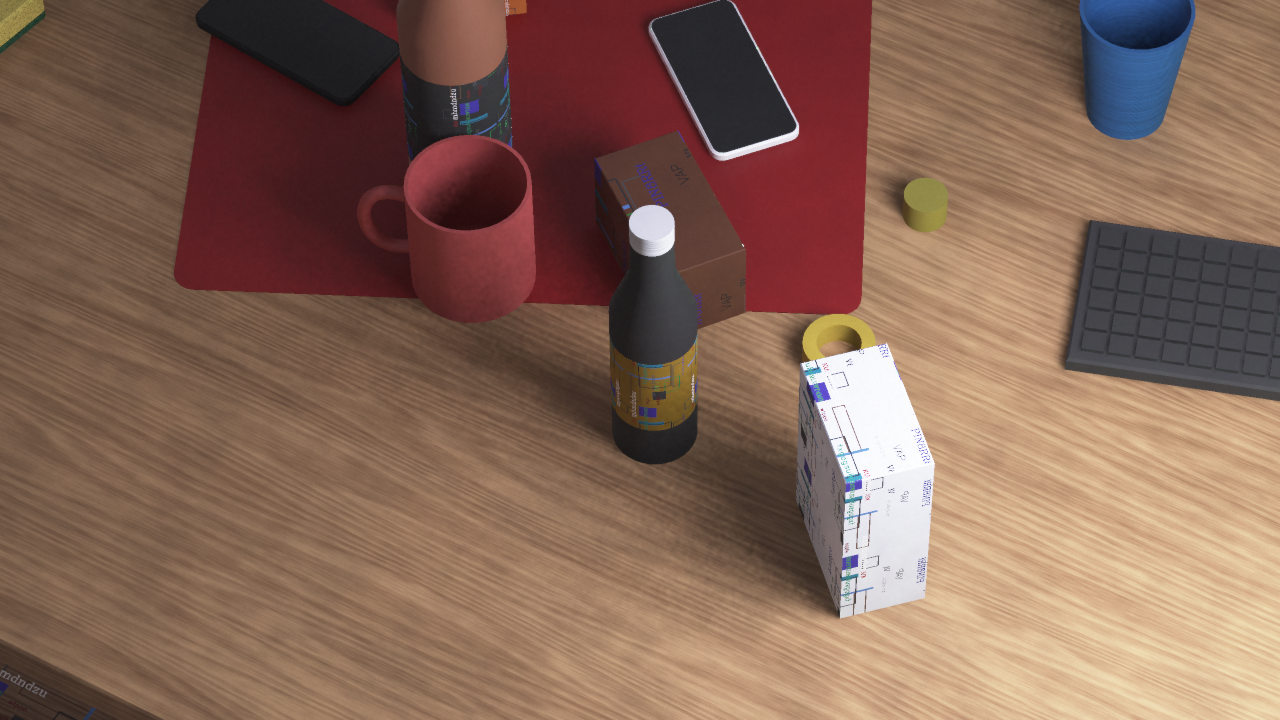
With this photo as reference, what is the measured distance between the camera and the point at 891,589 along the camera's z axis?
2918 mm

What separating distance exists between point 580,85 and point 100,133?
0.358 metres

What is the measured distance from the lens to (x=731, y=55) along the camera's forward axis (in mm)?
3224

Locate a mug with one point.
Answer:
[464, 227]

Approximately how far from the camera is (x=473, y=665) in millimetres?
2910

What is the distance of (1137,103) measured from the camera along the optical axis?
10.303 ft

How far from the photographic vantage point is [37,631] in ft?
9.616

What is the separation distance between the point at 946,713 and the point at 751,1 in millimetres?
648

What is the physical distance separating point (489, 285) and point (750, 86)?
0.933 feet

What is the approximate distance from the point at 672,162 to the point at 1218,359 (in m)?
0.410

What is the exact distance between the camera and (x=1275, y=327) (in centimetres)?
305.7

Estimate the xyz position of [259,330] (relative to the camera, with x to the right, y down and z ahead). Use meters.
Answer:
(-0.272, -0.021, 3.084)

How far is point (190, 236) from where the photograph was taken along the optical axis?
10.289 feet

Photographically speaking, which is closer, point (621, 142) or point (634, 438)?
point (634, 438)

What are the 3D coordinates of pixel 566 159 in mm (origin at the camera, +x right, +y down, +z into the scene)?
(-54, -147, 3176)

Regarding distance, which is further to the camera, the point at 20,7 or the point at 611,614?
the point at 20,7

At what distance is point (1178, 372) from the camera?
119.46 inches
